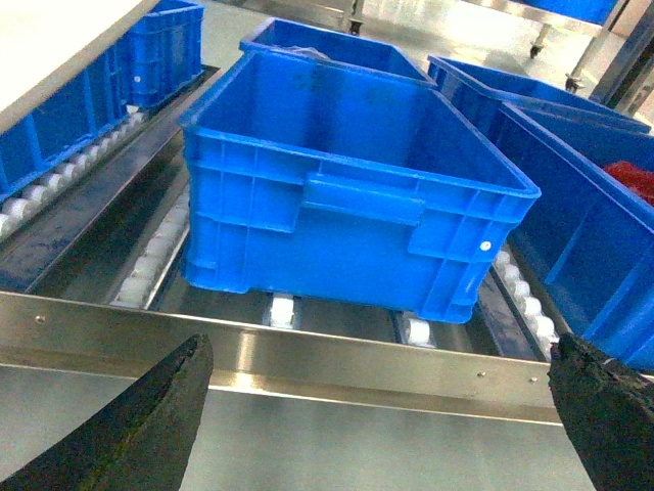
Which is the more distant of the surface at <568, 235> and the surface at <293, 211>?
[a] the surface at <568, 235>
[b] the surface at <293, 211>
[a]
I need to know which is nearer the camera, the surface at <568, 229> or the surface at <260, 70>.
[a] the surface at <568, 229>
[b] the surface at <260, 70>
[a]
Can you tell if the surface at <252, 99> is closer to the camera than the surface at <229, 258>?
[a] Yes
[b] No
[b]
